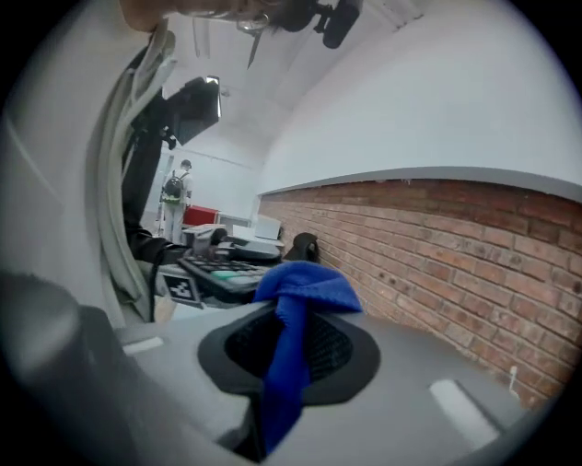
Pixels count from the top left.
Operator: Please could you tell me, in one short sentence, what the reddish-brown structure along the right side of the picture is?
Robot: It is a brick wall.
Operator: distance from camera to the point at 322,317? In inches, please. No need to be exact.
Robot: 3 inches
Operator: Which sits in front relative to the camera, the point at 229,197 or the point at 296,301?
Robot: The point at 296,301
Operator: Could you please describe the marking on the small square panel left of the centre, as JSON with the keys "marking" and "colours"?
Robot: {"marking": "blocky square pattern, like a fiducial tag", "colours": ["black", "white"]}
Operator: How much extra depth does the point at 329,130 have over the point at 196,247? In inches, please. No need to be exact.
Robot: 30 inches
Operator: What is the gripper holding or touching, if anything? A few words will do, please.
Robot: A blue cloth
